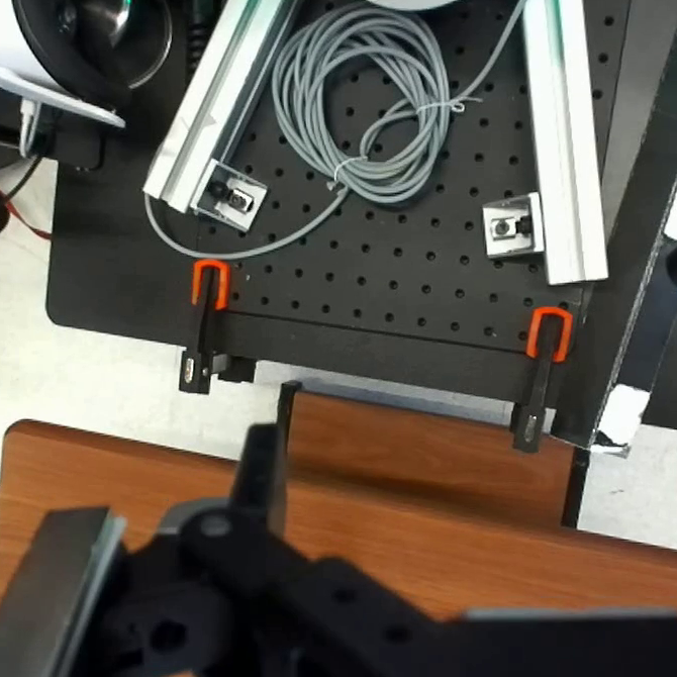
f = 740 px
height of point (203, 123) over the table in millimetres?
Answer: 26
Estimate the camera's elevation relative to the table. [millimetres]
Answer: 582
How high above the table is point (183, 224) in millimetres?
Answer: 0
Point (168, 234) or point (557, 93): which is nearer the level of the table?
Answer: point (168, 234)
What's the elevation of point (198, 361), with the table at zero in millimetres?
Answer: 37
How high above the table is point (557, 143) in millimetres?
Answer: 24
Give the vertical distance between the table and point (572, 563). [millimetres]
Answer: 44
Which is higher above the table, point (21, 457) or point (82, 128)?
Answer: point (21, 457)
